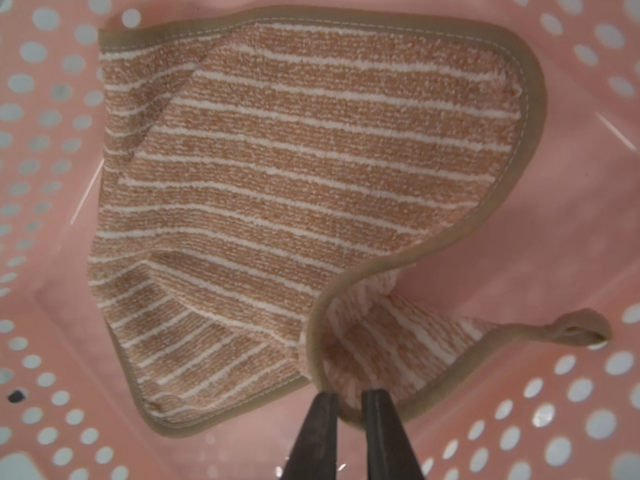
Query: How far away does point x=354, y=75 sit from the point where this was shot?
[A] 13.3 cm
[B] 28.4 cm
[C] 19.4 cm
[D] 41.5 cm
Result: A
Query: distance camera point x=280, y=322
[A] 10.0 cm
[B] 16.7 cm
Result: B
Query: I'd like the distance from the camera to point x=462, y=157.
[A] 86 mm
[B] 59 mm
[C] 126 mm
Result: C
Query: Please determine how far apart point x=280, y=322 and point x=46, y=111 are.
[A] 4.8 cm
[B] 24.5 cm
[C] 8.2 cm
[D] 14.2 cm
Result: D
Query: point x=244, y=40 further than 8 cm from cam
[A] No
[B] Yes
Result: B
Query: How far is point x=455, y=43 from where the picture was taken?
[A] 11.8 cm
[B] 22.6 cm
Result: A
